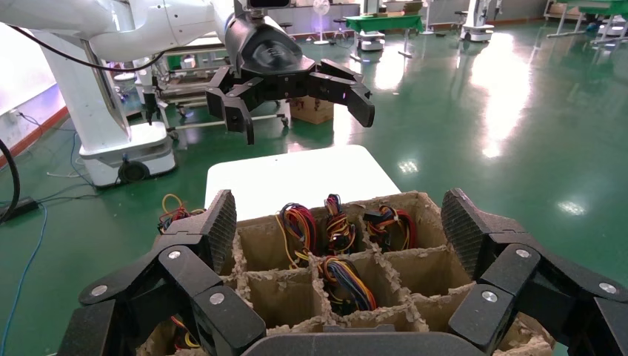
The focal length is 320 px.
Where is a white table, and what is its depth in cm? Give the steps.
Pixel: (296, 179)
Opposite edges: (205, 195), (383, 169)
Apparent span = √((383 − 205)² + (195 − 169)²) = 180 px
Real span ≈ 57.8 cm
Distance from the camera = focal length × real span / apparent span = 320 × 57.8 / 180 = 102.8 cm
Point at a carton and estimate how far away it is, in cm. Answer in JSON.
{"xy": [415, 201], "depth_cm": 50.2}
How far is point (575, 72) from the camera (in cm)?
409.7
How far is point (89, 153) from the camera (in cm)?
220.4
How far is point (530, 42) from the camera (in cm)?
539.1
